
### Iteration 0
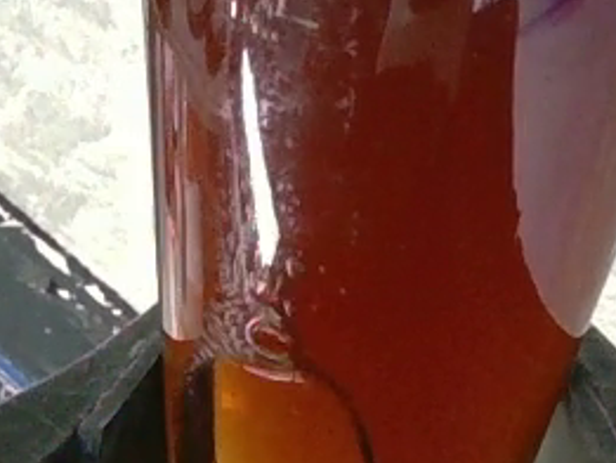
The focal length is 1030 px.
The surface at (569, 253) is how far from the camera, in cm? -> approx. 9.4 cm
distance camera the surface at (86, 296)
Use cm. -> approx. 33.0 cm

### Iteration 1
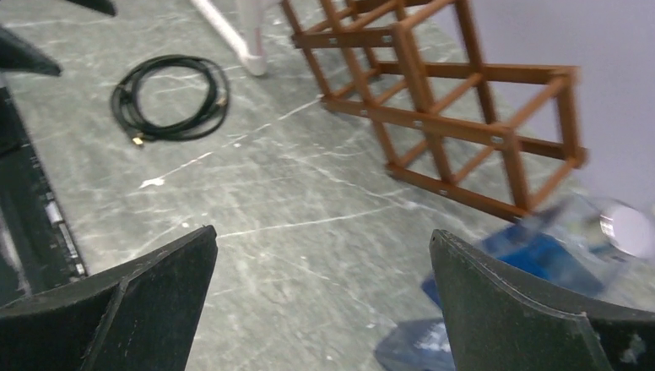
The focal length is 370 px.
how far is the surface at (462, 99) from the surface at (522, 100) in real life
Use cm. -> approx. 10.6 cm
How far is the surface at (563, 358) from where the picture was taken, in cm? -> approx. 6.1 cm
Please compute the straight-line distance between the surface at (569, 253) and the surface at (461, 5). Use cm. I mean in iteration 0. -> approx. 2.8 cm
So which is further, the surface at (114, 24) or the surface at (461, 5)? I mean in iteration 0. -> the surface at (114, 24)
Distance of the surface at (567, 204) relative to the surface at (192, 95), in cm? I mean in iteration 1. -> approx. 54.2 cm
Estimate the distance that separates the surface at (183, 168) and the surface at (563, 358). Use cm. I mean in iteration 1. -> approx. 55.5 cm
